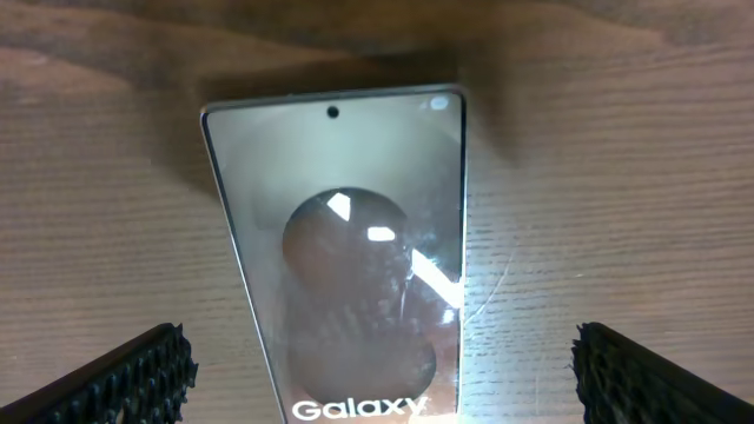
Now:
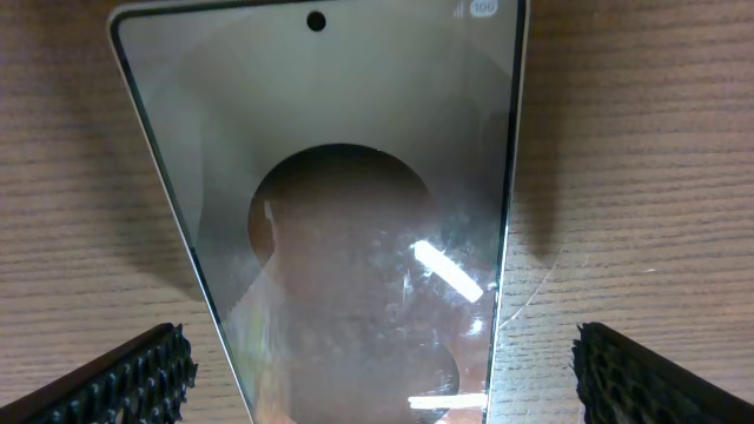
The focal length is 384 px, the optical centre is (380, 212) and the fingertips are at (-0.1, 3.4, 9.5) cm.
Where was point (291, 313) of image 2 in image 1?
[310, 307]
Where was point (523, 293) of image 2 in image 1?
[484, 294]
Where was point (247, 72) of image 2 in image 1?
[287, 145]
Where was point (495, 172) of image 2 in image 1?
[453, 206]
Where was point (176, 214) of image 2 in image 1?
[233, 239]
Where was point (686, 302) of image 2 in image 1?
[610, 300]
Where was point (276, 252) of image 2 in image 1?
[301, 263]
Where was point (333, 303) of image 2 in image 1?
[340, 299]
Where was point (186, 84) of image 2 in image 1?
[248, 153]
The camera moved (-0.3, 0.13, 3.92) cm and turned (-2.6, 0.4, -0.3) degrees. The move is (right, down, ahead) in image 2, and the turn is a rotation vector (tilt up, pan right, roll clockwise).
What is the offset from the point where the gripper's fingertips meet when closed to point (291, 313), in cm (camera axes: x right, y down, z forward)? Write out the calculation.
In image 1: (310, 307)
Lens distortion: small
Without the rotation = (310, 307) rotated by (2.6, -0.4, 0.3) degrees = (307, 288)
Parallax in y = 288 − 313 = -25 px
Pixels from centre = 288 − 212 = 76 px
Depth = (focal length × move down − pixels from centre × move ahead) / parallax = (384 × 0.13 − 76 × 3.92) / (-25) = (49.92 − 297.92) / (-25) = -248 / (-25) = 9.9 cm
Right of the camera = (x − centre x) × depth / focal length = (291 − 380) × 9.9 / 384 = -2.3 cm
Down from the camera = (y − centre y) × depth / focal length = (313 − 212) × 9.9 / 384 = 2.6 cm
Offset = (right, down, depth) − fingertips = (-2.3, 2.6, 9.9) − (-0.1, 3.4, 9.5) = (-2.2, -0.8, 0.4) cm
Between the fingers? maybe
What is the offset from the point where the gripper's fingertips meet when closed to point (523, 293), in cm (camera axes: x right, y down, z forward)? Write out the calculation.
In image 1: (484, 294)
Lens distortion: small
Without the rotation = (484, 294) rotated by (2.6, -0.4, 0.3) degrees = (480, 276)
Parallax in x = 480 − 523 = -43 px
Pixels from centre = 480 − 380 = 100 px
Depth = (focal length × move right − pixels from centre × move ahead) / parallax = (384 × (-0.3) − 100 × 3.92) / (-43) = (-115.2 − 392) / (-43) = -507.2 / (-43) = 11.8 cm
Right of the camera = (x − centre x) × depth / focal length = (523 − 380) × 11.8 / 384 = 4.4 cm
Down from the camera = (y − centre y) × depth / focal length = (293 − 212) × 11.8 / 384 = 2.5 cm
Offset = (right, down, depth) − fingertips = (4.4, 2.5, 11.8) − (-0.1, 3.4, 9.5) = (4.5, -0.9, 2.3) cm
Between the fingers? no
